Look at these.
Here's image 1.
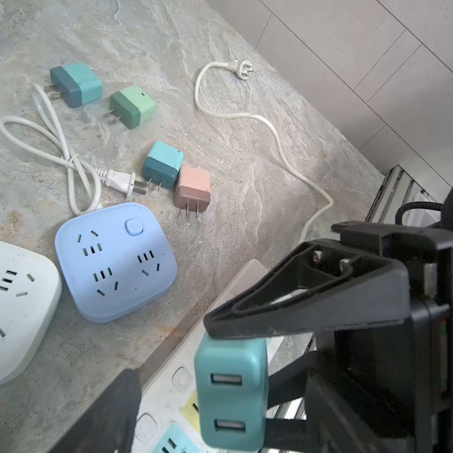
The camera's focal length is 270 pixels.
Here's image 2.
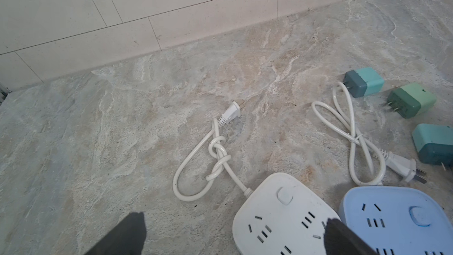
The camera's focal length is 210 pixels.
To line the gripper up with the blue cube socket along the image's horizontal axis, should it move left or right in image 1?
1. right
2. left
2.
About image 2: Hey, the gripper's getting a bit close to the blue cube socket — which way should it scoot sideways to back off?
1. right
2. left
2.
